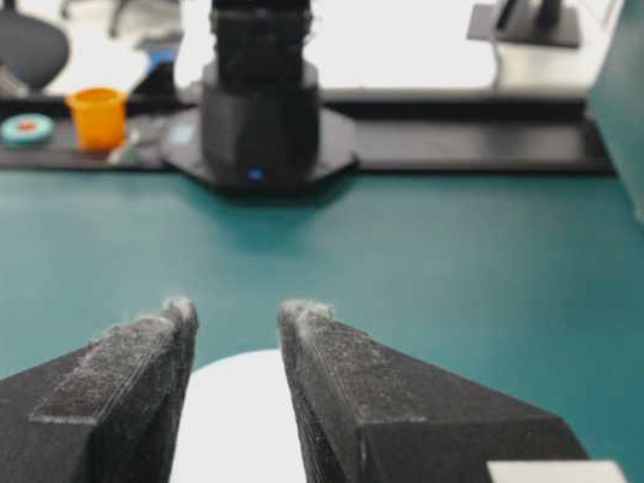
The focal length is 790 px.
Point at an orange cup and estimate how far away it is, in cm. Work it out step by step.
Location: (96, 107)
Opposite edges: (74, 119), (125, 119)
Size in pixels = 125 - 74 = 51 px
Real size ≈ 5.4 cm
Distance = focal length × real size / size in pixels = 790 × 5.4 / 51 = 83.6 cm
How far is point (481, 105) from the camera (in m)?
0.932
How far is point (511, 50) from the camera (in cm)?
109.0
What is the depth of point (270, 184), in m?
0.750
